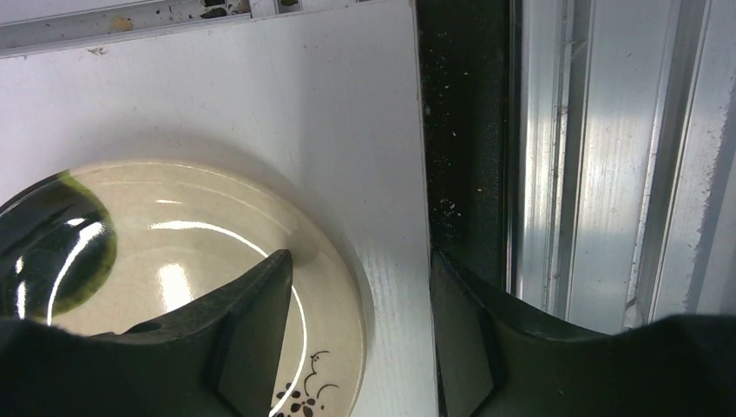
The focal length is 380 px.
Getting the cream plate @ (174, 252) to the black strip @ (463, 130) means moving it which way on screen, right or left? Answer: Right.
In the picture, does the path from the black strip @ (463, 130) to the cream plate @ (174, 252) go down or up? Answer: Down.
